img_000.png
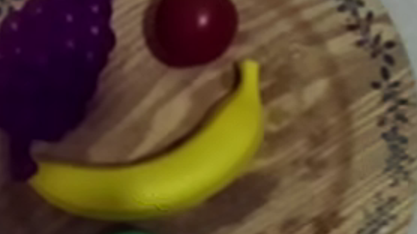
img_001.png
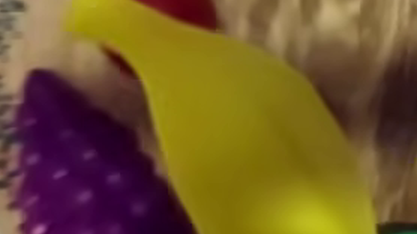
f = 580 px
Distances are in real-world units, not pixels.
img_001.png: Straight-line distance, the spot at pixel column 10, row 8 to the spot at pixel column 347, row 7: 162 millimetres.
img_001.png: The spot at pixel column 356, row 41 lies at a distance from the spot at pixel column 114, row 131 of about 114 millimetres.
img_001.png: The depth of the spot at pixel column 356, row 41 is 254 millimetres.
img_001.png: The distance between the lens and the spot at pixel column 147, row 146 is 273 millimetres.
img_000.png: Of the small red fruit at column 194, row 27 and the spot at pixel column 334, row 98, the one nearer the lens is the small red fruit at column 194, row 27.
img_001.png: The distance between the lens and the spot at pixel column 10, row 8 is 275 millimetres.
